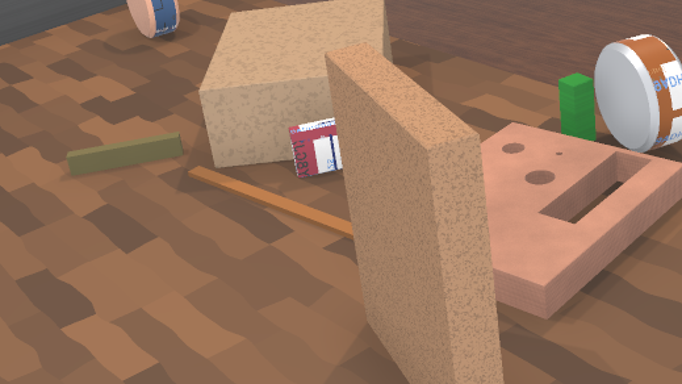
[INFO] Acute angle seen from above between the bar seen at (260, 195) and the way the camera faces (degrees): 41
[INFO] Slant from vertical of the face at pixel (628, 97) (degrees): 0
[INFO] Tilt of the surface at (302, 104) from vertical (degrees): 0
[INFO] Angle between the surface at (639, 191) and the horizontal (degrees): 1
